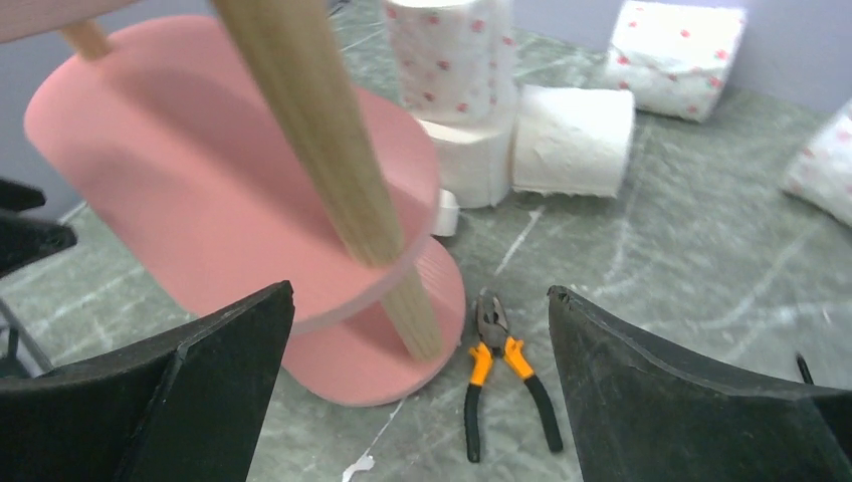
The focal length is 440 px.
What's the fingertip-to-target distance if the target is the plain white roll seen at x=575, y=121?
Answer:
12.3 in
